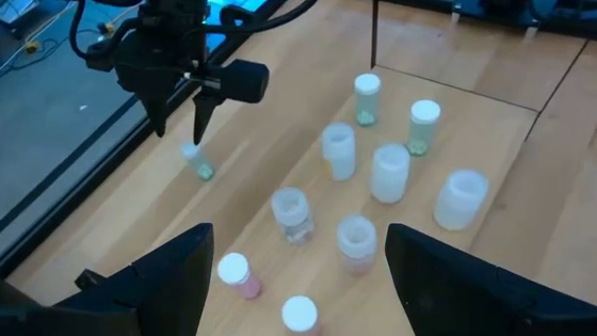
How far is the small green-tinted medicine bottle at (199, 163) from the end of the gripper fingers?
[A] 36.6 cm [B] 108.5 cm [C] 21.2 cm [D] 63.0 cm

[A] 36.6 cm

